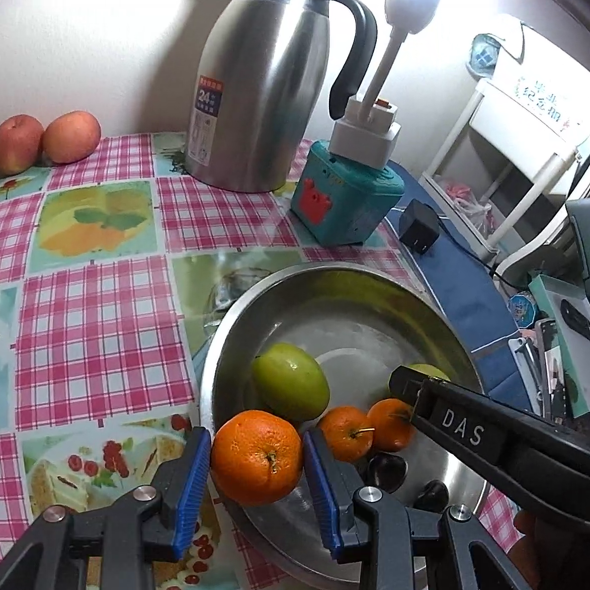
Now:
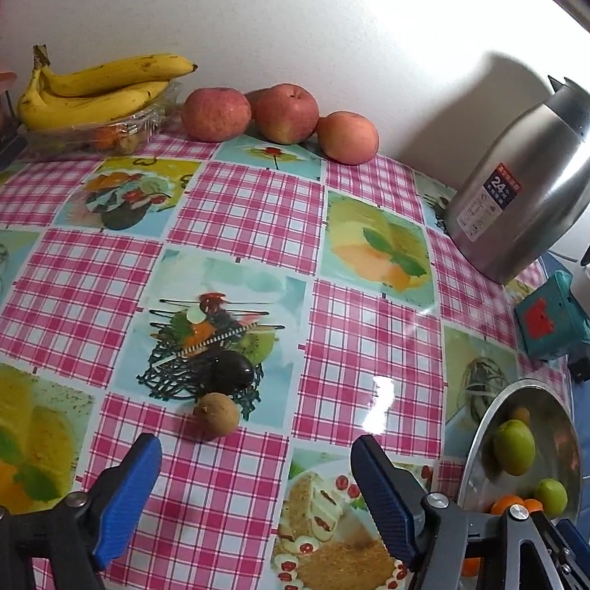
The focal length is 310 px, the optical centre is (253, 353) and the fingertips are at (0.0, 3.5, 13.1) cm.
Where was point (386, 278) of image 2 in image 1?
[95, 245]
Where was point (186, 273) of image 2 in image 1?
out of view
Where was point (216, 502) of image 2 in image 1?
out of view
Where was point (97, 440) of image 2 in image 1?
out of view
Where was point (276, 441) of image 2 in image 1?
[7, 440]
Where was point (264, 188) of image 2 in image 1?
out of view
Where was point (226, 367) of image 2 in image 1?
out of view
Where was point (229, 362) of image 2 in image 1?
out of view
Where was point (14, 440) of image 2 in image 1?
out of view
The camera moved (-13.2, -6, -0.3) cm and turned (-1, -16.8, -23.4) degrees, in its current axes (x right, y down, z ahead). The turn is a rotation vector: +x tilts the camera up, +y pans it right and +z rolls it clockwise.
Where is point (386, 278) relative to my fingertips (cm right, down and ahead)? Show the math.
Match in image 1: (95, 245)
Lens distortion: too large to triangulate
Depth by eye ≈ 24.7 cm
Right of the camera ≈ 11.6 cm
Down from the camera ≈ -6.5 cm
Offset = (right, down, depth) − fingertips = (11.6, -6.5, 24.7) − (0.0, 3.5, 13.1) = (11.6, -10.0, 11.6) cm
If I closed now, would that point be between the fingertips? no
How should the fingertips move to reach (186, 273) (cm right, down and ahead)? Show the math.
Match in image 1: out of view, so can't triangulate
Depth by eye ≈ 22.4 cm
Right of the camera ≈ -5.0 cm
Down from the camera ≈ -6.0 cm
Offset = (right, down, depth) − fingertips = (-5.0, -6.0, 22.4) − (0.0, 3.5, 13.1) = (-5.0, -9.5, 9.3) cm
If I closed now, would that point be between the fingertips? no
